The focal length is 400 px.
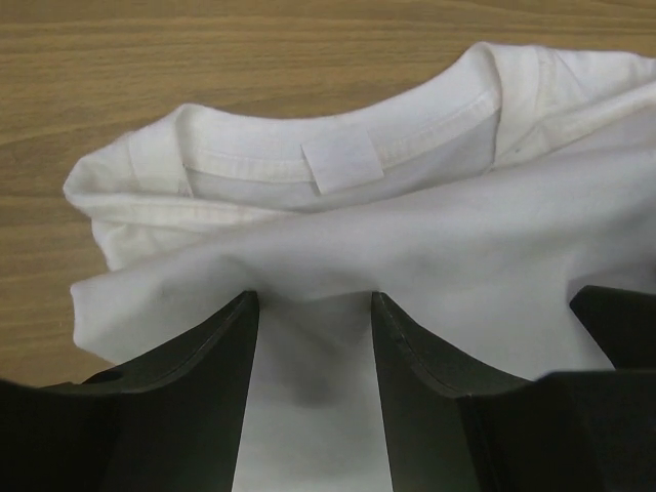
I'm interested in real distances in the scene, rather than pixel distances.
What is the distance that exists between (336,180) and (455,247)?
0.063m

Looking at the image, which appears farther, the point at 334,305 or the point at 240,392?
the point at 334,305

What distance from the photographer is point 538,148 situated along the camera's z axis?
0.630 ft

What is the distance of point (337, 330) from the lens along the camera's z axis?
158 mm

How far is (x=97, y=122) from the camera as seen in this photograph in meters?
0.171

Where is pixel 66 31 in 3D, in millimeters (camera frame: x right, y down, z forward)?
(-110, -91, 165)

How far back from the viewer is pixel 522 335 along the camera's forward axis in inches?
6.56

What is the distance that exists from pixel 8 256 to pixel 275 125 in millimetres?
129

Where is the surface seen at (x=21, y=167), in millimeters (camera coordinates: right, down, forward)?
(-132, -36, 169)

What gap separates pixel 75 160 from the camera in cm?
17.1

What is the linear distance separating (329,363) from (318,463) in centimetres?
4.9

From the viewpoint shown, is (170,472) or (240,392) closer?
(170,472)

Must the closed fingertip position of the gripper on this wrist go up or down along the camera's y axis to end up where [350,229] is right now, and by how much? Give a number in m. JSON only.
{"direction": "up", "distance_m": 0.026}

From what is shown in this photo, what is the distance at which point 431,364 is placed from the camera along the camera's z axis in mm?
81

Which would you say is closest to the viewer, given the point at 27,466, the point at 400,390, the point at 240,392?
the point at 27,466

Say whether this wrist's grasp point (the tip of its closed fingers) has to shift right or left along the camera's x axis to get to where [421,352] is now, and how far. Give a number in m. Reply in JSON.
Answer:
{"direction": "right", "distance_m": 0.027}

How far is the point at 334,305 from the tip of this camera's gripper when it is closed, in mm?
9

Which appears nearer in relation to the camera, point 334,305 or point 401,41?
point 334,305

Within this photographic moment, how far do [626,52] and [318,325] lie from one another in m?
0.198

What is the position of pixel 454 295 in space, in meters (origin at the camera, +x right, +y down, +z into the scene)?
(0.050, 0.018, 0.161)

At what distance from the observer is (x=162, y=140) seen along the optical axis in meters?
0.163

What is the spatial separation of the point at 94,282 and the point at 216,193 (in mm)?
63

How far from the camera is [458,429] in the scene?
51 millimetres

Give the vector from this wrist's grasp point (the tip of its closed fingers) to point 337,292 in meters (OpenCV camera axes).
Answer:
(0.009, -0.003, 0.002)

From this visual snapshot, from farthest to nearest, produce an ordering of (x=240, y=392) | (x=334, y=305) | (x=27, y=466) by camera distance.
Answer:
(x=334, y=305)
(x=240, y=392)
(x=27, y=466)

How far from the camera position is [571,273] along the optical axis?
164mm

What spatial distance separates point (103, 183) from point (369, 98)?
11.9 cm
